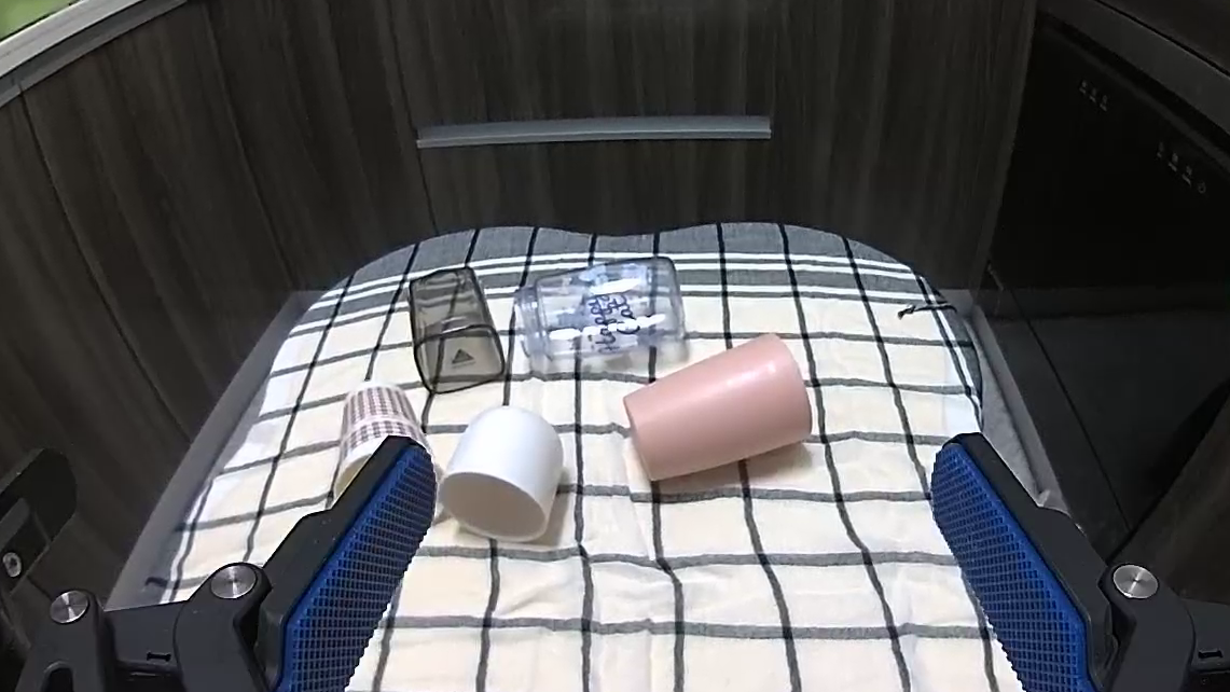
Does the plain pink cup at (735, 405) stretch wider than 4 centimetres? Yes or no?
Yes.
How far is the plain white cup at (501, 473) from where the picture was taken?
34 centimetres.
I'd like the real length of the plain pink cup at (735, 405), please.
11 centimetres.
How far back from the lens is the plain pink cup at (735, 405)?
39 centimetres.
